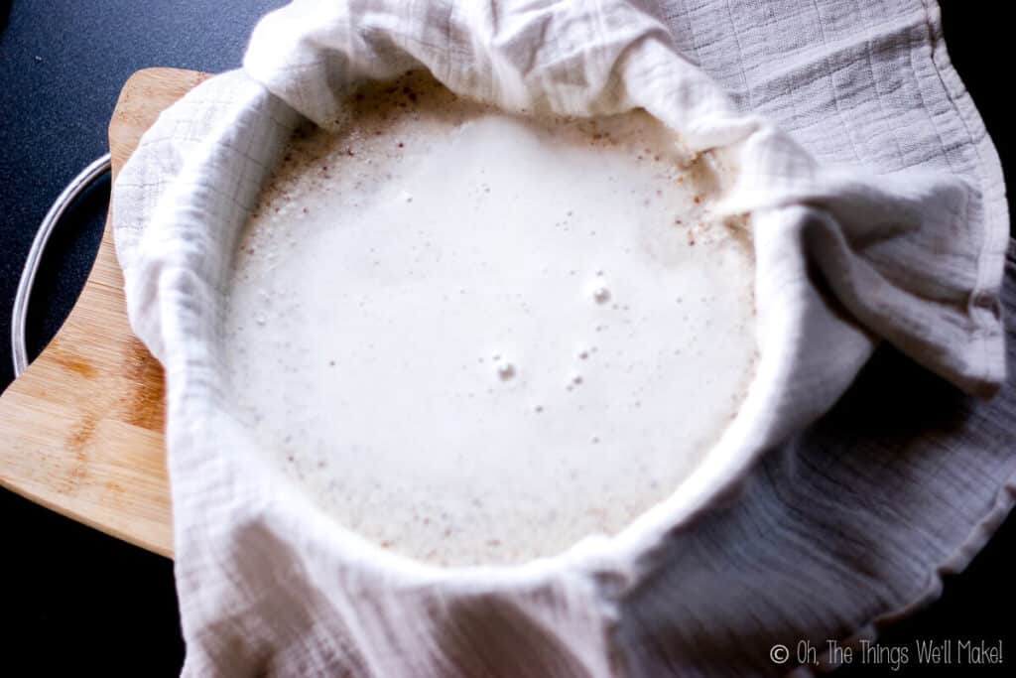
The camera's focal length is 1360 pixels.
> is the white liquid at <489, 325> closer than 20 cm to the camera
Write 1 for yes and 0 for no.
0
> How much distance separates the camera from the surface at <644, 184>?
Estimated at 47.1 cm.
> what is distance of the surface at <743, 127> to the camera
Its depth is about 44.3 cm.
> For this image, determine the depth of the surface at <385, 471>.
The camera is 43.9 cm from the surface at <385, 471>.
> What's the distance to the surface at <249, 418> from the camera position?
About 44.5 cm from the camera.
> Measure how far the surface at <249, 418> and the white liquid at <489, 325> are from each other.
8.5 cm
